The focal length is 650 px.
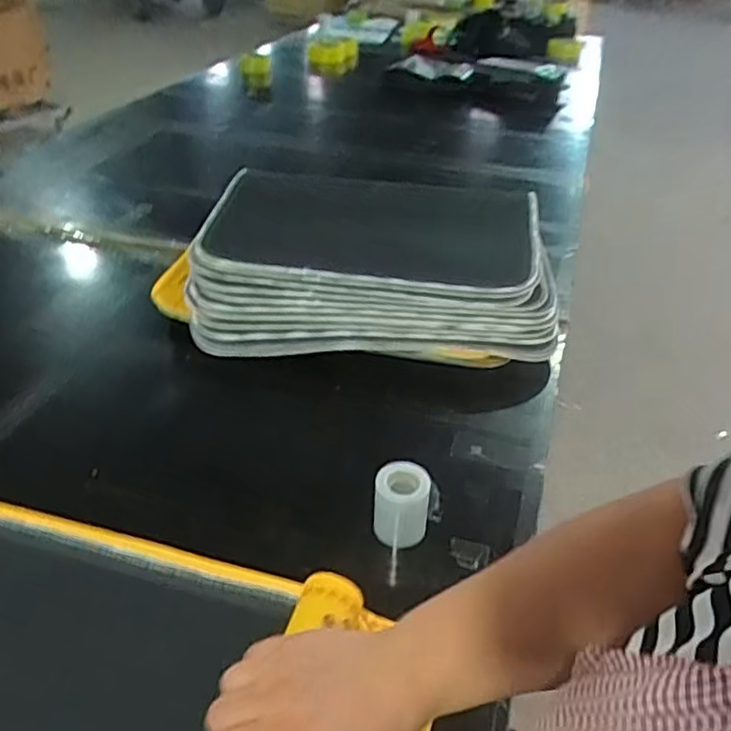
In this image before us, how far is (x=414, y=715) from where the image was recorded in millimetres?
378

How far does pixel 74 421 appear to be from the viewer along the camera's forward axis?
0.76 metres

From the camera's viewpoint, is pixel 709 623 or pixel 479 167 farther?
pixel 479 167

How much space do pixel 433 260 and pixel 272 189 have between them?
1.043ft

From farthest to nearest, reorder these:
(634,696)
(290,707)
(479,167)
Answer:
1. (479,167)
2. (290,707)
3. (634,696)

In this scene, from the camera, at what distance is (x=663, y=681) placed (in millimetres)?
235

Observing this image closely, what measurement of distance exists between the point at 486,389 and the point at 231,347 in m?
0.34

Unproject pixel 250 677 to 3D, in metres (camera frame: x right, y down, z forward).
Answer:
(-0.071, 0.194, 0.402)

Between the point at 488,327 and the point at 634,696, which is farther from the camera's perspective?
the point at 488,327

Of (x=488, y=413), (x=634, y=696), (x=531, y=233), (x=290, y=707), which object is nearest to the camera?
(x=634, y=696)

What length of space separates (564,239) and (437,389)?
1.805 ft

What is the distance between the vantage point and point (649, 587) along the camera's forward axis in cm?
37.8

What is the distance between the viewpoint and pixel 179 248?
3.771 ft

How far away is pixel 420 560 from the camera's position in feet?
2.04

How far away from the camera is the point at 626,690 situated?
25.0 centimetres

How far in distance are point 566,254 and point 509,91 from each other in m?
1.28

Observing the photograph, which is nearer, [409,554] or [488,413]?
[409,554]

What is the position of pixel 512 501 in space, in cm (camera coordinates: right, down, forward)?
(15.8, 14.6, 69.5)

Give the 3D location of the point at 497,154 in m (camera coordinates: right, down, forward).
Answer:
(0.345, -0.553, 1.694)

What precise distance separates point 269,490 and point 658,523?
459 mm

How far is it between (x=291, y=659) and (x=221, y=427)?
0.41 metres

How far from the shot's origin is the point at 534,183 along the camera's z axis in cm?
149.2

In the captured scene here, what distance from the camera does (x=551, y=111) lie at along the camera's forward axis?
1961 millimetres
